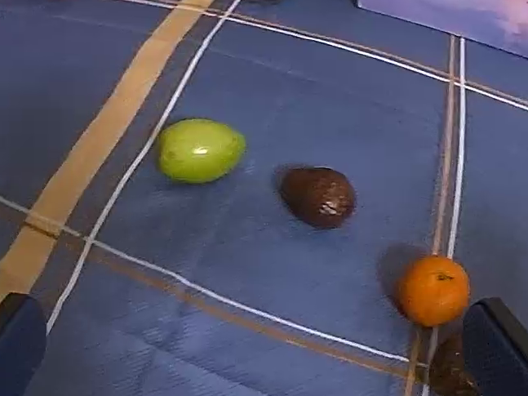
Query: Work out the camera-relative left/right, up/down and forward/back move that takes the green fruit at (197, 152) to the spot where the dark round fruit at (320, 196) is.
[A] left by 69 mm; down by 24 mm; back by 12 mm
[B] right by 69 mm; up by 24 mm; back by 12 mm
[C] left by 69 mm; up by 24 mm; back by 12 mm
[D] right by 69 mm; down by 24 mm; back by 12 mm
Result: D
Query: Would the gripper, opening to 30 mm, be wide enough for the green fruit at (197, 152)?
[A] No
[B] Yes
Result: A
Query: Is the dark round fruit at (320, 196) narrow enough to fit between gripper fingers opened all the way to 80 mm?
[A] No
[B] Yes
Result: B
